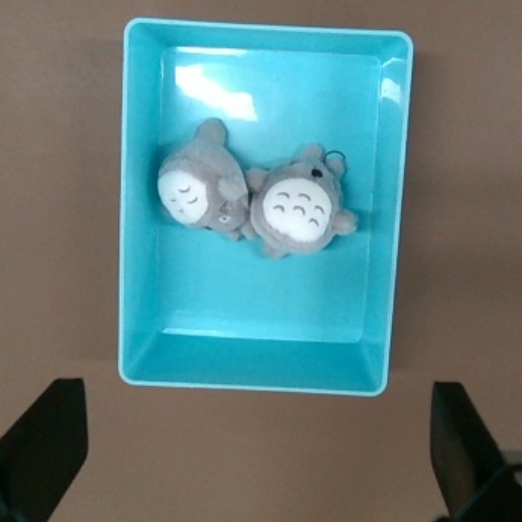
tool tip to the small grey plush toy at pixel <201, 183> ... 372 mm
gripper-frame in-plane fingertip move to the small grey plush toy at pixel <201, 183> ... 73 mm left, 40 mm up
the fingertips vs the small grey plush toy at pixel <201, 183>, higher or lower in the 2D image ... lower
